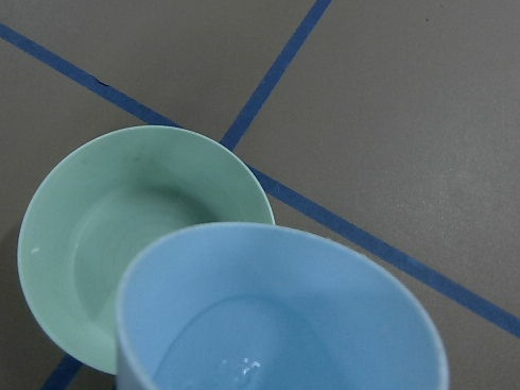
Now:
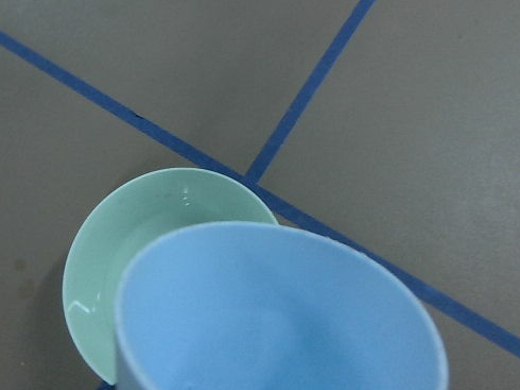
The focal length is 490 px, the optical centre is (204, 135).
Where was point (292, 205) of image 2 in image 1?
[267, 176]
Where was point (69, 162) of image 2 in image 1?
[24, 129]
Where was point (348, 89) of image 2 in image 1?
[322, 65]
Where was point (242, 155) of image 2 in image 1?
[214, 125]
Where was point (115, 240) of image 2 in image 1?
[76, 207]
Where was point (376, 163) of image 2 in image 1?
[352, 136]
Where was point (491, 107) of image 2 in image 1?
[462, 86]
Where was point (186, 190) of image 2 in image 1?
[157, 152]
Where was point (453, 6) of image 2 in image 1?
out of view
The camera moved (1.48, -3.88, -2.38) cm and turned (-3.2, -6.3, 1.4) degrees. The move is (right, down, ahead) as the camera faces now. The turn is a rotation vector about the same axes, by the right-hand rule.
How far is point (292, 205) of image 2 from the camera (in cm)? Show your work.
In image 1: (267, 176)
Lens distortion: small
Corrected for the turn = (267, 176) rotated by (3.2, 6.3, -1.4) degrees = (323, 147)
Shift in y = 147 - 205 = -58 px
Pixels from centre = 147 - 135 = 12 px
Depth = (focal length · move down - pixels from centre · move ahead) / shift = (490 · (-3.88) - 12 · (-2.38)) / (-58) = (-1901.2 - (-28.56)) / (-58) = -1872.64 / (-58) = 32.3 cm
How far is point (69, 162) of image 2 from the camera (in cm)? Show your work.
In image 1: (24, 129)
Lens distortion: small
Corrected for the turn = (24, 129) rotated by (3.2, 6.3, -1.4) degrees = (82, 106)
Shift in y = 106 - 162 = -56 px
Pixels from centre = 106 - 135 = -29 px
Depth = (focal length · move down - pixels from centre · move ahead) / shift = (490 · (-3.88) - (-29) · (-2.38)) / (-56) = (-1901.2 - 69.02) / (-56) = -1970.22 / (-56) = 35.2 cm
